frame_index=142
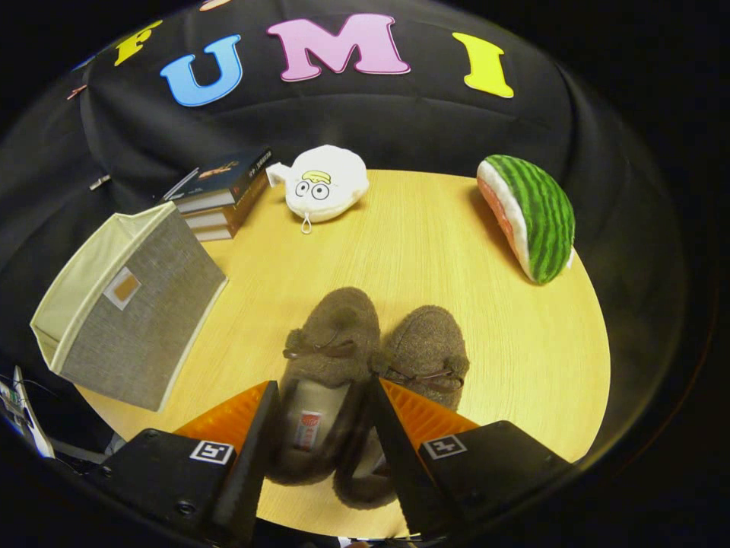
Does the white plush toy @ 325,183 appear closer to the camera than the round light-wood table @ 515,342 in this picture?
nope

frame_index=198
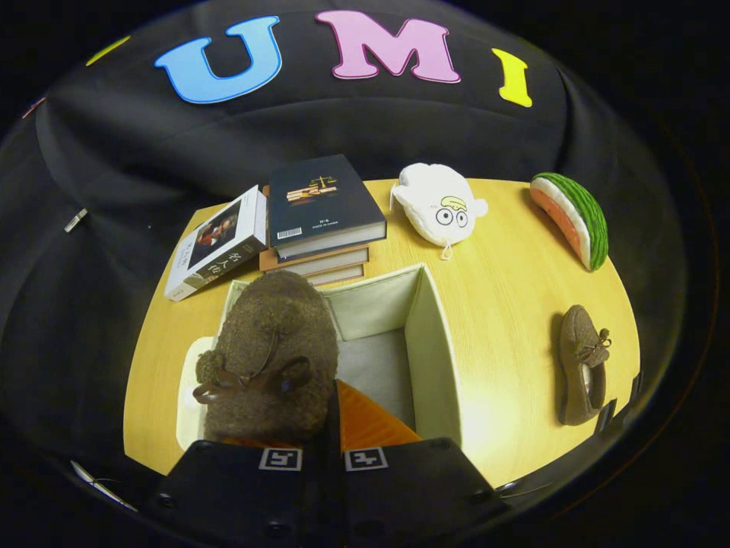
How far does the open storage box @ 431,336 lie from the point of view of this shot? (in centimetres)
22.1

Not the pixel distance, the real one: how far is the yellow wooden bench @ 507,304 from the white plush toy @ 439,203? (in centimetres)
22.8

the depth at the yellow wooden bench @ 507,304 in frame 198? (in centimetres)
38.1

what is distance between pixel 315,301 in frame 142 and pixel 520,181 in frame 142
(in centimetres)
36.2

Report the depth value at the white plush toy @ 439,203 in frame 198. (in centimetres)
40.6

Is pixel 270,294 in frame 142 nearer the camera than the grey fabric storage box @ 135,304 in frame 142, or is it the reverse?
grey fabric storage box @ 135,304 in frame 142

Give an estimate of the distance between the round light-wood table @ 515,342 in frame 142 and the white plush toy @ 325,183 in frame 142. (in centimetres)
39.2

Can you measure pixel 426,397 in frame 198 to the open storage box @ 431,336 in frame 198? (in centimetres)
8.0

